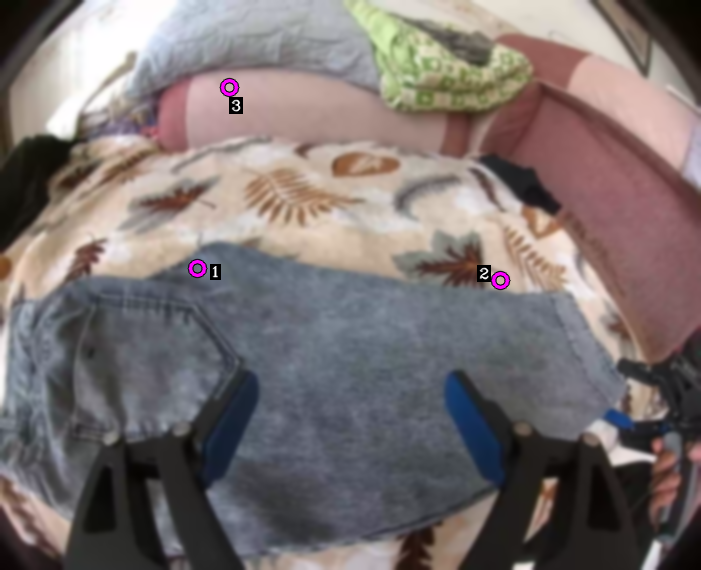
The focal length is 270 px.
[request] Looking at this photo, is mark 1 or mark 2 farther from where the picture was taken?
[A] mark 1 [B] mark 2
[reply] B
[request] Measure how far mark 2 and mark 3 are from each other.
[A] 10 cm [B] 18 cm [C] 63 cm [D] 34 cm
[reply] C
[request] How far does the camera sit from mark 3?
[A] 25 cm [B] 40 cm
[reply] B
